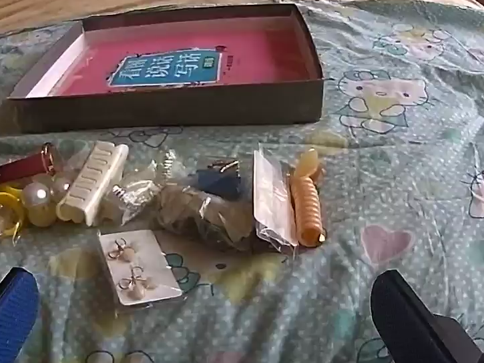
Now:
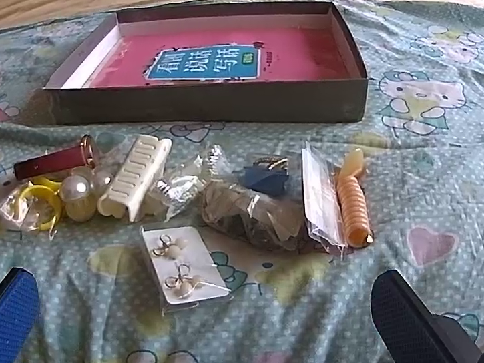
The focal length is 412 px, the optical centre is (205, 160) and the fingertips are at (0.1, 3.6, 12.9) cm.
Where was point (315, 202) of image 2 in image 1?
[265, 203]
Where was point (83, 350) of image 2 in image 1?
[45, 352]
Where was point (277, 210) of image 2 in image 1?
[229, 212]
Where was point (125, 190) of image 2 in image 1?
[82, 196]
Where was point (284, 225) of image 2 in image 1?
[236, 226]
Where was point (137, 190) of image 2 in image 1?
[94, 195]
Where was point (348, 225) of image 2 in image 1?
[300, 225]
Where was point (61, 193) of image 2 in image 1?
[23, 200]
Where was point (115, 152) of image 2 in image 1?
[76, 159]
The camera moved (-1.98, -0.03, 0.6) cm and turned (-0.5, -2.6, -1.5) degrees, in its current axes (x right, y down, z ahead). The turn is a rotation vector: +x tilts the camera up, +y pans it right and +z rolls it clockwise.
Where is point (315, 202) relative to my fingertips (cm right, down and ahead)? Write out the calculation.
In image 1: (265, 203)
Lens distortion: too large to triangulate
Estimated depth ≈ 24.9 cm
Right of the camera ≈ 6.9 cm
Down from the camera ≈ 2.6 cm
From the fingertips = (right, down, depth) - fingertips = (6.9, 2.6, 24.9) - (0.1, 3.6, 12.9) = (6.8, -1.0, 12.0) cm
Between the fingers? no
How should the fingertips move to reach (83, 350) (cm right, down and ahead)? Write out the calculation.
In image 1: (45, 352)
Lens distortion: too large to triangulate
Estimated depth ≈ 23.4 cm
Right of the camera ≈ -7.8 cm
Down from the camera ≈ 12.2 cm
From the fingertips = (right, down, depth) - fingertips = (-7.8, 12.2, 23.4) - (0.1, 3.6, 12.9) = (-7.9, 8.6, 10.5) cm
Between the fingers? no
